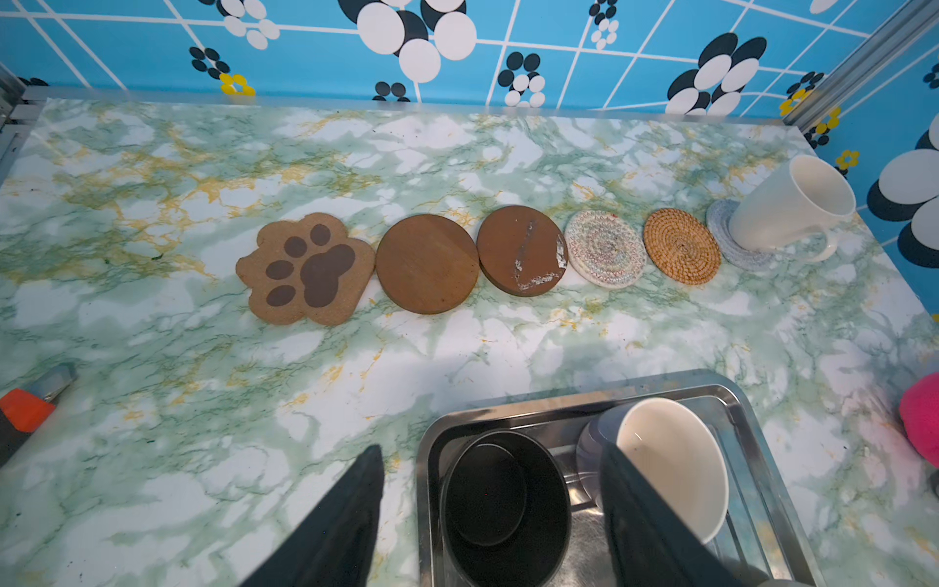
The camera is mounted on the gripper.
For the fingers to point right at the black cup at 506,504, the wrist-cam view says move down.
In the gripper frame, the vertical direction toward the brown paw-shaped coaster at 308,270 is down.
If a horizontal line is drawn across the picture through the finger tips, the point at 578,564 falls below it.
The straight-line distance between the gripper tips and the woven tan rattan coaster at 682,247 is 432 millimetres.
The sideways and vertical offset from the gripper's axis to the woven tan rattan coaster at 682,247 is 258 millimetres right and 80 millimetres down.
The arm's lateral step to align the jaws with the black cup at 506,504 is 16 millimetres right.
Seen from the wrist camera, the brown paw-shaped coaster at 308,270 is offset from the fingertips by 179 millimetres left.
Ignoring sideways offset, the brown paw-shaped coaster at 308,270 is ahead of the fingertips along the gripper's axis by 237 millimetres.
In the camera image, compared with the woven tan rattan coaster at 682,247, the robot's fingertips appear lower.
